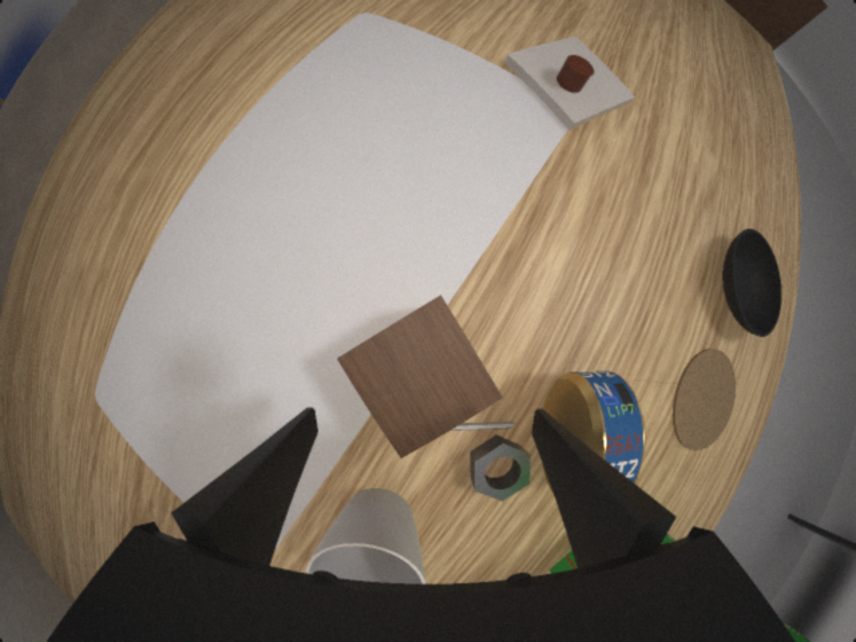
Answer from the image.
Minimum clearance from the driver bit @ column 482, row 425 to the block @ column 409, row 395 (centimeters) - 1.3 cm
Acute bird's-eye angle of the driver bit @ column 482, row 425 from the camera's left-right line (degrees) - 0 degrees
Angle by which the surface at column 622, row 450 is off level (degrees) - 8 degrees
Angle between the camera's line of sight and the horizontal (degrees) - 87 degrees
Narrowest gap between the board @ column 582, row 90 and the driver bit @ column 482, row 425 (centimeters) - 24.0 cm
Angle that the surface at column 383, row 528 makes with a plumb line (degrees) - 5 degrees
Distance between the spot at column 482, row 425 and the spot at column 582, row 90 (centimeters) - 29.4 cm
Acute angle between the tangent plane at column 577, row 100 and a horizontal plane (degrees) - 0 degrees
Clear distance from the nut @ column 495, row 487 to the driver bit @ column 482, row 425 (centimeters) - 0.5 cm
